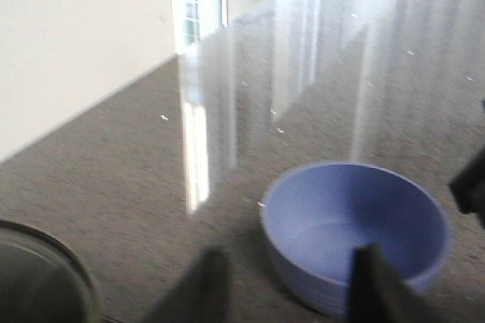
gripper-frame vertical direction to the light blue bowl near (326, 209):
down
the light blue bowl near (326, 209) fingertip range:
36.7 centimeters
